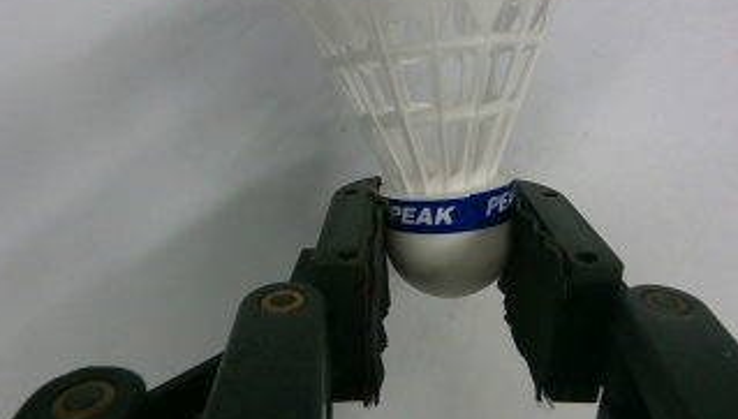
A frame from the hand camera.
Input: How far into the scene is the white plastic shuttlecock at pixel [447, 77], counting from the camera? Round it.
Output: The depth is 0.07 metres.
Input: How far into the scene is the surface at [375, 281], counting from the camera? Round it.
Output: The depth is 0.08 metres.
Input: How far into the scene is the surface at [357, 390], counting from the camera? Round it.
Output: The depth is 0.08 metres.
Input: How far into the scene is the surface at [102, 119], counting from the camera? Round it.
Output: The depth is 0.14 metres.
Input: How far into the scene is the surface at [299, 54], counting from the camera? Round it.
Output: The depth is 0.15 metres.
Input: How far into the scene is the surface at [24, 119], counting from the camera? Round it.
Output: The depth is 0.14 metres.
